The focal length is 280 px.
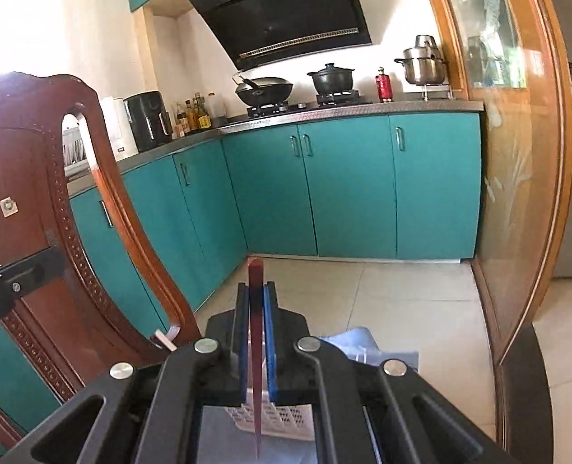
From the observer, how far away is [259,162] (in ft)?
4.452

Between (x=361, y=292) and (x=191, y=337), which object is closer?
(x=191, y=337)

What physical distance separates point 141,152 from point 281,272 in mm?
931

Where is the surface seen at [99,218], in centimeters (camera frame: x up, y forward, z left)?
(4.1, 75.7, 60.1)

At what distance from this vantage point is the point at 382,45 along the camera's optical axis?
129.1 centimetres

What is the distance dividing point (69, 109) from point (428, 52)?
5.008 feet

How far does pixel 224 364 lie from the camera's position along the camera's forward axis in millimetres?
75

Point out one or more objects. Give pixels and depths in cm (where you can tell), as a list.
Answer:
- red chopstick (257,419)
- basket (284,421): 30.0 cm

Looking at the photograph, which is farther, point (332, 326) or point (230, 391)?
point (332, 326)

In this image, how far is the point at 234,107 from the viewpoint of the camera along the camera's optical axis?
5.780ft

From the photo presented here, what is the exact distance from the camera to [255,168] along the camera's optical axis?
1378mm

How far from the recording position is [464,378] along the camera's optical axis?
27.98 inches

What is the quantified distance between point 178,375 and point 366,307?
46.50 inches

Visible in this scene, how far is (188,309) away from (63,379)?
0.269 m

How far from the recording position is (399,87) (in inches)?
54.05

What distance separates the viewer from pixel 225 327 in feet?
0.297

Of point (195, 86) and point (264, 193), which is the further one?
point (195, 86)

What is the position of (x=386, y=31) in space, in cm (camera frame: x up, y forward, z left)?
(115.9, 124.3, -63.1)
